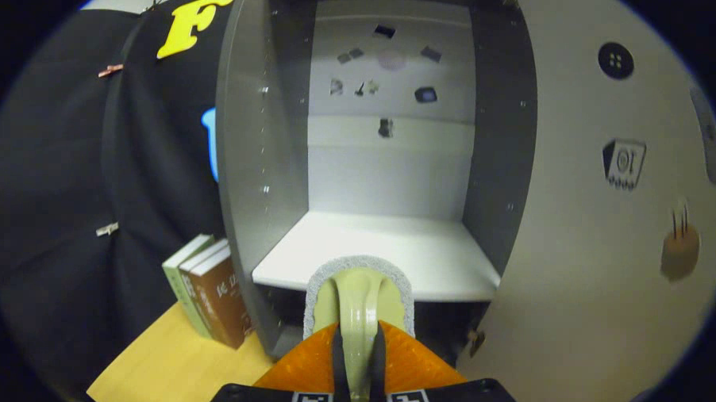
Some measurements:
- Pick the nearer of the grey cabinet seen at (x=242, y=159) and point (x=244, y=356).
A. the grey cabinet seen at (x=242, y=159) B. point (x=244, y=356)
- A
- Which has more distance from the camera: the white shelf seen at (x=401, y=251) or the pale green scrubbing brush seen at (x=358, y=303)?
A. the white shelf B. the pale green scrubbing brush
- A
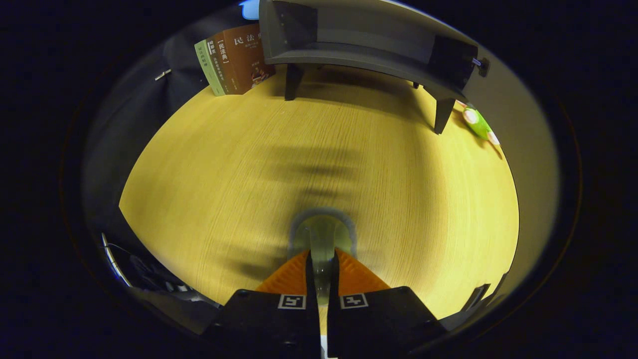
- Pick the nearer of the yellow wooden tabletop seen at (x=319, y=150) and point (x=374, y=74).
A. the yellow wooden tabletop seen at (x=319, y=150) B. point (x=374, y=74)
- A
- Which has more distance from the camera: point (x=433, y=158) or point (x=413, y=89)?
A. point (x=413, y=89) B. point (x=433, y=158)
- A
